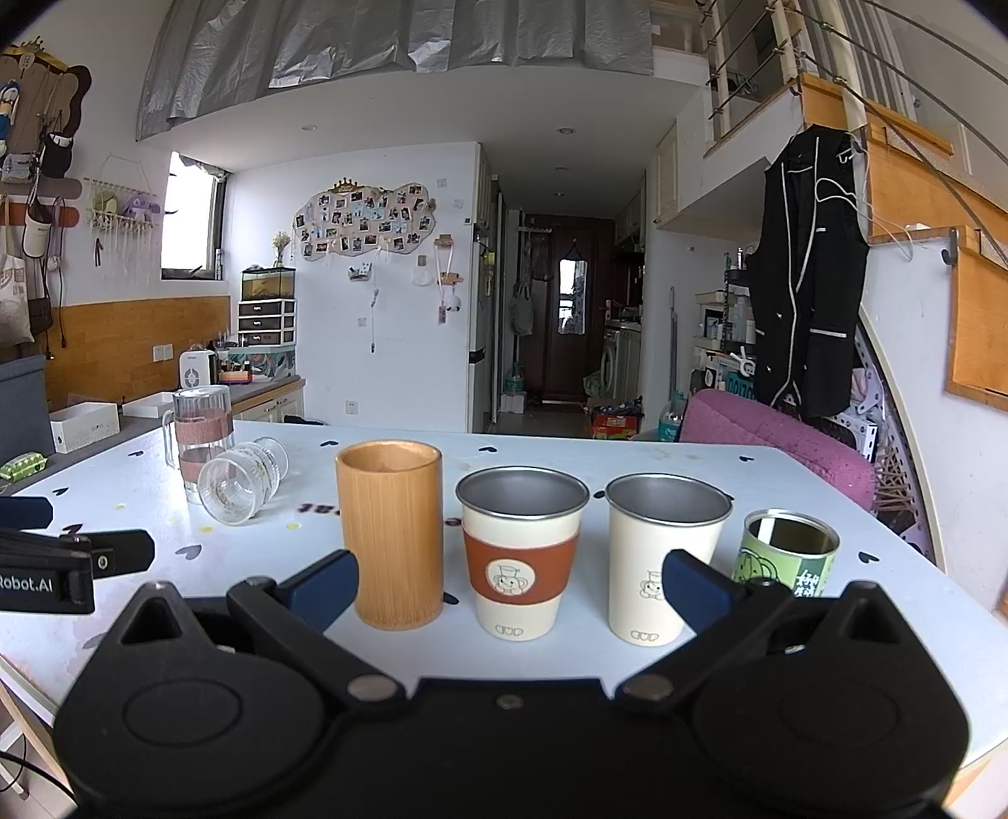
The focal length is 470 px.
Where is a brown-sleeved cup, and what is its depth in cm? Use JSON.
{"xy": [505, 570], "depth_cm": 26.7}
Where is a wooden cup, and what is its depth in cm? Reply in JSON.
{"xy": [386, 482], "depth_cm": 26.1}
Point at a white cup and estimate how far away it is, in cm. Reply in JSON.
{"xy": [691, 524], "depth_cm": 24.4}
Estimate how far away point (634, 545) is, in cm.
26.2
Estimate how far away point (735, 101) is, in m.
1.136
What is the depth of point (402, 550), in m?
0.276
